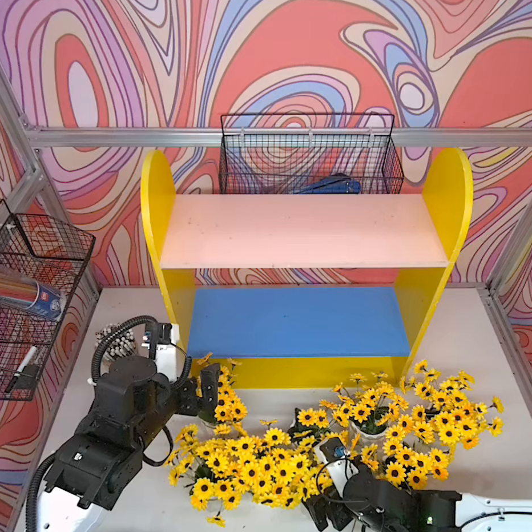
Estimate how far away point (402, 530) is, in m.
0.588
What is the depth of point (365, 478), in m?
0.608
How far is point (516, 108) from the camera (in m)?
0.890
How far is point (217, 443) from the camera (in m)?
0.793
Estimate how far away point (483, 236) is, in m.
1.142
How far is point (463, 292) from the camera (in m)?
1.247
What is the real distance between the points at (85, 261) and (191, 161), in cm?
33.2
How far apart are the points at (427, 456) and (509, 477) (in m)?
0.283
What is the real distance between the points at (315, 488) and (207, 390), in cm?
26.2
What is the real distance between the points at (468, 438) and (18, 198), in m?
1.017
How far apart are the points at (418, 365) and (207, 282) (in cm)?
65.7
